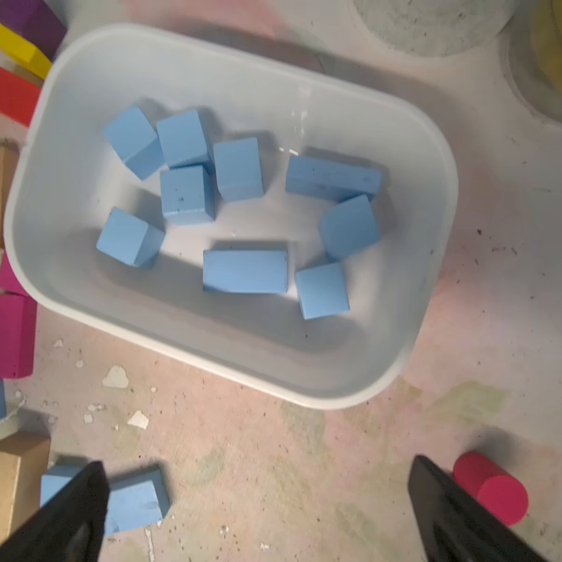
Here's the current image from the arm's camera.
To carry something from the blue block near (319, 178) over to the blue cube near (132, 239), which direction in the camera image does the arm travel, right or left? left
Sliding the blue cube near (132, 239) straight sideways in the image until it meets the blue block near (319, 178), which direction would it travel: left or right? right
